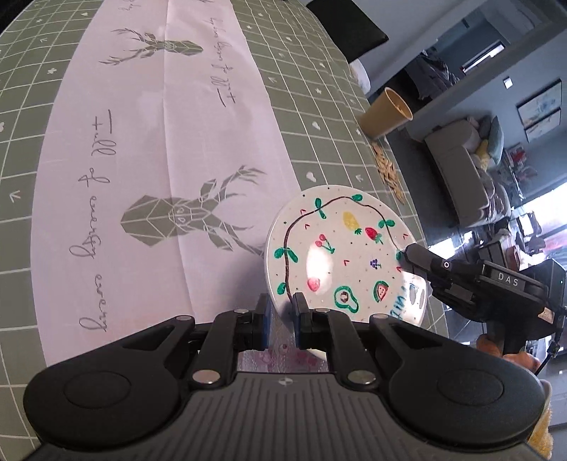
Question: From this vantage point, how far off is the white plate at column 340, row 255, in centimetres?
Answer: About 19.3 cm

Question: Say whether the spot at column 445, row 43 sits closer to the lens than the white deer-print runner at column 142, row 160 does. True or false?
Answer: False

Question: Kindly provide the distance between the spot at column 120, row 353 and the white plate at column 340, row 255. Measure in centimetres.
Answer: About 16.1 cm

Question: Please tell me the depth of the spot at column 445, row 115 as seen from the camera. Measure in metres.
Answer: About 1.896 m

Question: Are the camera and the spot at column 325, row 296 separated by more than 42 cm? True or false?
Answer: False

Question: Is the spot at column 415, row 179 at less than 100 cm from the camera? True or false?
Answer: False

